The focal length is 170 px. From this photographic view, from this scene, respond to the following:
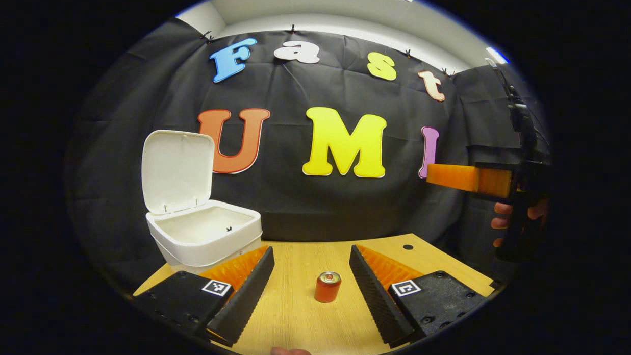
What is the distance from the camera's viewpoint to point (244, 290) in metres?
0.067

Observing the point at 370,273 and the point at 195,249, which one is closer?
the point at 370,273

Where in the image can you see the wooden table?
(302, 325)

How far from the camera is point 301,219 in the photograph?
24.56 inches

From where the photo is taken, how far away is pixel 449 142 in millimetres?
655

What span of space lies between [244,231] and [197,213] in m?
0.165

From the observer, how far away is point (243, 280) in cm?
7.8

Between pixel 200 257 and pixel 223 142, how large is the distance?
20.94 inches

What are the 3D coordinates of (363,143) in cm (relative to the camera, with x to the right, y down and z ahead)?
(19.2, -15.4, 61.6)

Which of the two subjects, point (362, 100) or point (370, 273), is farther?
point (362, 100)

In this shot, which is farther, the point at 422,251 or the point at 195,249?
the point at 422,251

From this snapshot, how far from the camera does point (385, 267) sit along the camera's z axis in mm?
94

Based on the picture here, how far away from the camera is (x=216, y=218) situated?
1.171ft

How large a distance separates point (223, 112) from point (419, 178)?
3.050ft

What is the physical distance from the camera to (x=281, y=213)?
2.002 ft

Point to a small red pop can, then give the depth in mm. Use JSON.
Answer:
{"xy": [327, 287], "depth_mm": 302}

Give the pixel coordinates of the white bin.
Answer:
[203, 238]

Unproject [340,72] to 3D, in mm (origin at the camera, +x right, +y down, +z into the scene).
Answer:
(114, -559, 612)

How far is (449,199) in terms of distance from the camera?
690 mm

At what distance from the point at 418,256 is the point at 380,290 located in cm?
66.8
